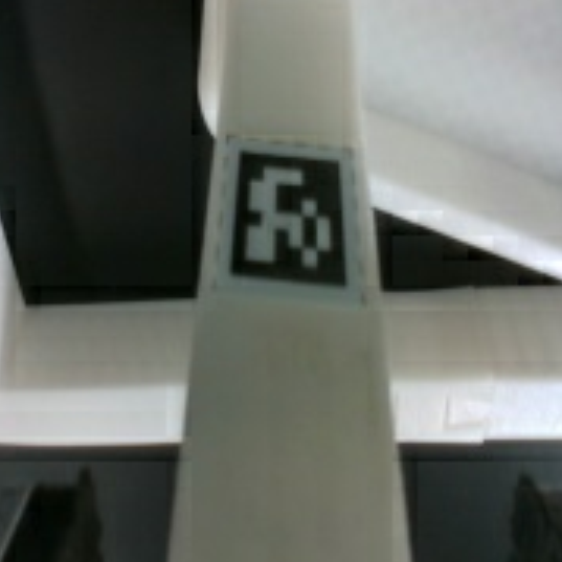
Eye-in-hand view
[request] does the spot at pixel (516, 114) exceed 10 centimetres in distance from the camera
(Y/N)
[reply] Y
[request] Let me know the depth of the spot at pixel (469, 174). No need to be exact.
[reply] roughly 18 centimetres
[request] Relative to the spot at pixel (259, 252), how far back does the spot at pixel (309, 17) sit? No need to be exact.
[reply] roughly 3 centimetres
